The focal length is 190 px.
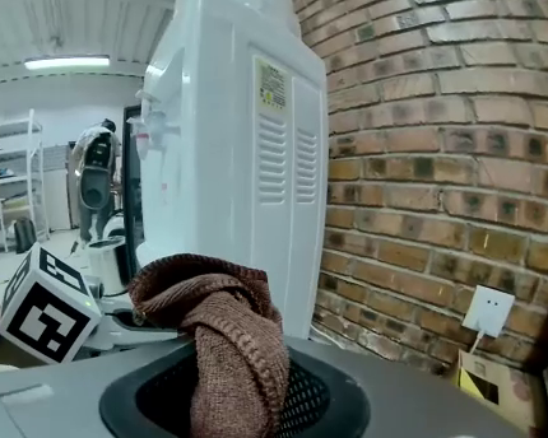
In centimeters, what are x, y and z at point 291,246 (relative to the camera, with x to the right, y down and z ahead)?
(2.9, 4.4, 31.6)

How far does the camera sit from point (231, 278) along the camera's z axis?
9.6 cm

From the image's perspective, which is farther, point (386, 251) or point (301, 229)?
point (386, 251)

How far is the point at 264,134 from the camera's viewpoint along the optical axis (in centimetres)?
24.8

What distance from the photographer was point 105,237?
42.02 inches

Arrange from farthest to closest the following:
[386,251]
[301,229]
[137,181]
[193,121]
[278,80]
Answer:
1. [137,181]
2. [386,251]
3. [301,229]
4. [278,80]
5. [193,121]

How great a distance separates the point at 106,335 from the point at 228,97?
28.7 centimetres

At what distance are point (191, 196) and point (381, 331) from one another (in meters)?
0.53

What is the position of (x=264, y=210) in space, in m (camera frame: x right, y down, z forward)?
(-0.013, -0.011, 0.261)

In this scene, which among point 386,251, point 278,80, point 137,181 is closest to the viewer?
point 278,80

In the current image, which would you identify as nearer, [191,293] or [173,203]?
[191,293]

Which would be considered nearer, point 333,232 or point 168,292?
point 168,292

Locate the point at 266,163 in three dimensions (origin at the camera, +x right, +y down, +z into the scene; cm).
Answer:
(-0.8, -7.4, 25.6)

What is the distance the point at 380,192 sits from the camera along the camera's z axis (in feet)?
1.43

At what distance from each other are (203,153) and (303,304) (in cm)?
34.0

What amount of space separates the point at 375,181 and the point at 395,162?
63 millimetres

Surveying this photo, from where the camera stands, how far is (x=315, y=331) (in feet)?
1.83

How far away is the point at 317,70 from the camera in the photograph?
1.093 ft

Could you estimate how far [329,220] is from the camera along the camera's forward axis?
1.761 feet

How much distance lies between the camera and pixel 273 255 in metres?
0.28

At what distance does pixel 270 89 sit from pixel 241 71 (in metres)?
0.05

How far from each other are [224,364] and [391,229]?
460 mm

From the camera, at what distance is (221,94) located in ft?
0.64
